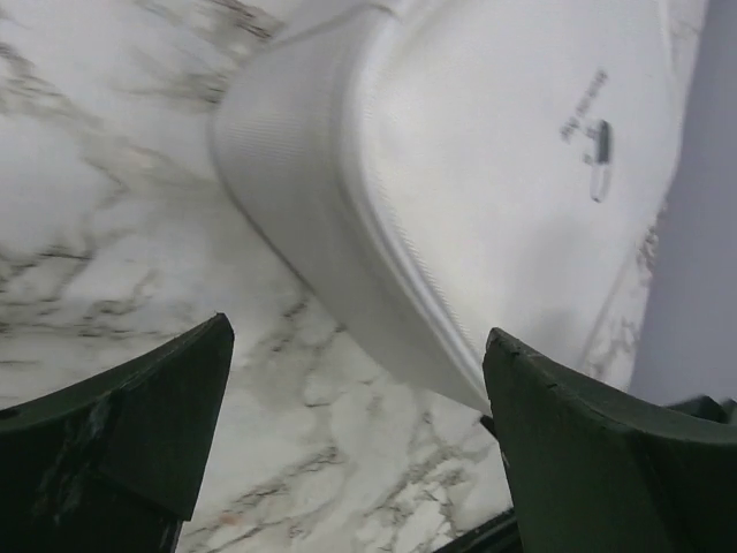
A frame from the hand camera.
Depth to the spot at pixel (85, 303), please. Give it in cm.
17.1 centimetres.
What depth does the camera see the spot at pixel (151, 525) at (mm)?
98 millimetres.
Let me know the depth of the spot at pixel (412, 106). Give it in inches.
5.7 inches.
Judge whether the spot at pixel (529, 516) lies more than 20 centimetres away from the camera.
Nope.
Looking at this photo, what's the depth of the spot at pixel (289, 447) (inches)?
9.9 inches.
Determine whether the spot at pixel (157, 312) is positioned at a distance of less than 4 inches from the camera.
Nope.
